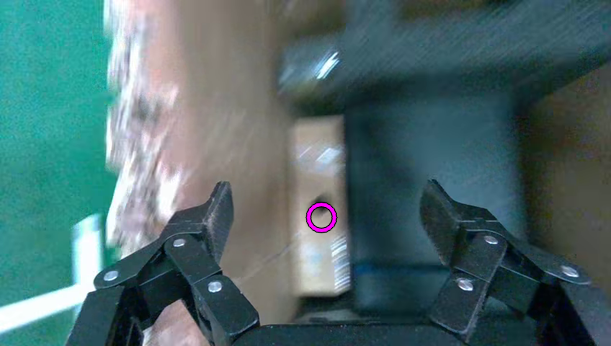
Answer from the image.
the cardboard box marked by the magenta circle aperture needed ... 2.1 inches
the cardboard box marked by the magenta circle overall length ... 7.2 inches
